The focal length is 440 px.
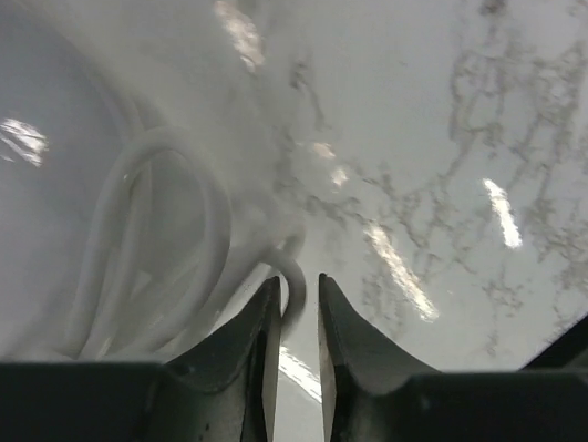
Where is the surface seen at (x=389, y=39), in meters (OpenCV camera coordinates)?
(0.033, -0.063, 0.151)

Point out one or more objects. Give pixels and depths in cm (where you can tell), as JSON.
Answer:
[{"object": "marble table", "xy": [518, 99], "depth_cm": 18.3}, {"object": "white cable", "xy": [220, 215]}]

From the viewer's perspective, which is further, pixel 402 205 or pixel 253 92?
pixel 402 205

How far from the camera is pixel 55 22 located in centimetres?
11.6

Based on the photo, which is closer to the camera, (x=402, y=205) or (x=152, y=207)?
(x=152, y=207)

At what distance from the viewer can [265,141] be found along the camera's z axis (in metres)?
0.151

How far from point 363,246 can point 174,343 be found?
8.7cm

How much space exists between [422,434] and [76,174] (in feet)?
0.426

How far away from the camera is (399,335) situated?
0.222m

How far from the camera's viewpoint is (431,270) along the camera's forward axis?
0.688 feet

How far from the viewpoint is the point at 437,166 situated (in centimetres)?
18.3

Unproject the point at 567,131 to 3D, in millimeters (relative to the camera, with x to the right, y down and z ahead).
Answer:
(129, -42, 202)

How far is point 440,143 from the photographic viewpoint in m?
0.178

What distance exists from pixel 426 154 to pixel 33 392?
6.63 inches

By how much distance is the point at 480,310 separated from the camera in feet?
0.782

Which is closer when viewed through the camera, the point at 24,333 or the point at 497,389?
the point at 497,389

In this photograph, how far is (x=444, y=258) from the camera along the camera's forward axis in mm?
209

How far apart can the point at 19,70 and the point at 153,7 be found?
0.130 feet
